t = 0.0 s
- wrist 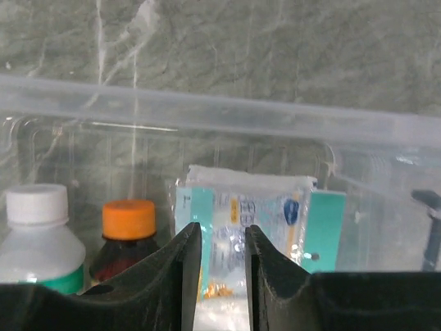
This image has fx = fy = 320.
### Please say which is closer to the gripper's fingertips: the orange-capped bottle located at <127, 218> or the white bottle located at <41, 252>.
the orange-capped bottle

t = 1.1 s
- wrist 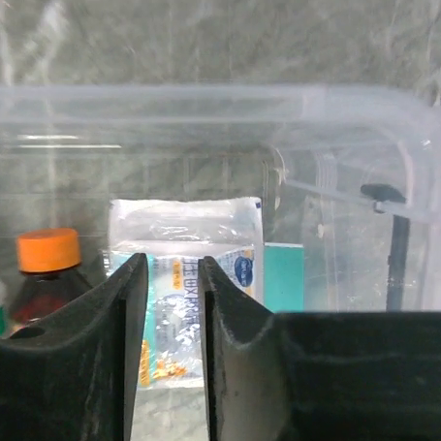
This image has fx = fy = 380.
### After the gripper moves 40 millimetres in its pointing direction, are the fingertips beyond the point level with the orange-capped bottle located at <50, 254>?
yes

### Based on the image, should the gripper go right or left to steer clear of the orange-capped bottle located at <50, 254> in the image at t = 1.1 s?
right

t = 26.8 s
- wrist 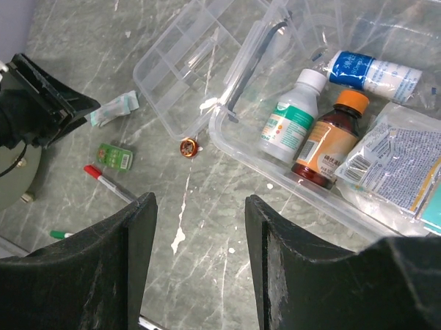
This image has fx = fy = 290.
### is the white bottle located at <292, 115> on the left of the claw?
no

